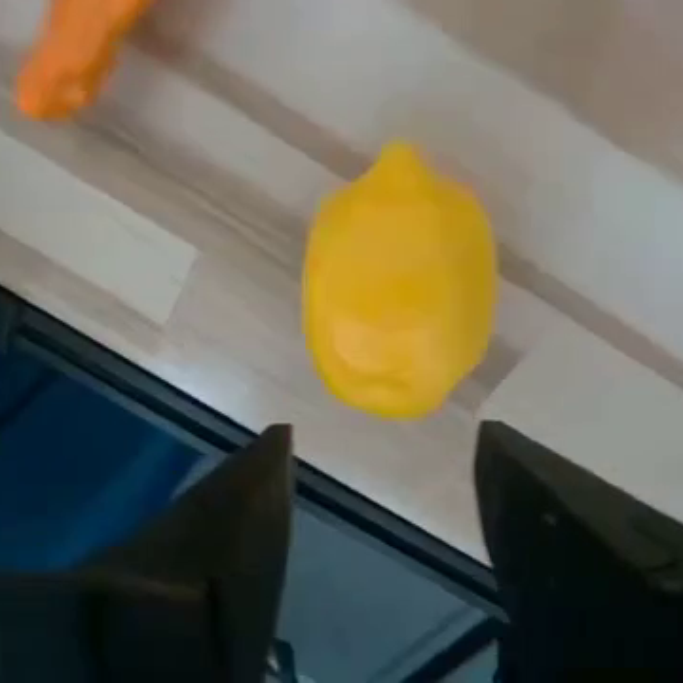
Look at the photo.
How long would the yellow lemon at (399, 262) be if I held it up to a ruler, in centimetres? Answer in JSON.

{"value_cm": 6.2}

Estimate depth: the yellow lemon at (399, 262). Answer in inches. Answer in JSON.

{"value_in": 5.2}

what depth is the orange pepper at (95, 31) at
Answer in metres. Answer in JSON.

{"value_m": 0.141}

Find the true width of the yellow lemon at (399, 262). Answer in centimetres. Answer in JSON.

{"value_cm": 4.4}

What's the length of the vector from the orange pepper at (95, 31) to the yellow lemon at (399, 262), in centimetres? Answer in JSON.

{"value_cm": 8.9}

